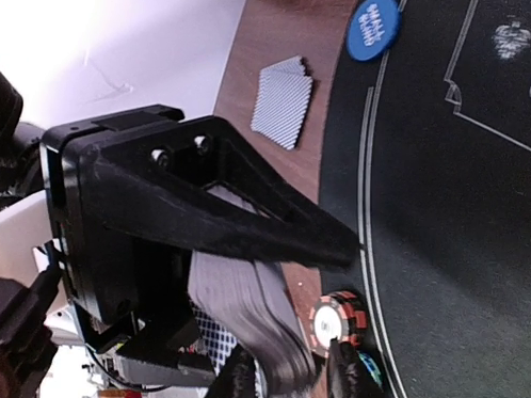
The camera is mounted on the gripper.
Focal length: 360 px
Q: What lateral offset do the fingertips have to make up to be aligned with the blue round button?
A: 54 millimeters to the right
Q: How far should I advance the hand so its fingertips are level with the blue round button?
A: 177 millimeters
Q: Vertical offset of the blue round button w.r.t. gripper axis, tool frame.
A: 79 millimeters up
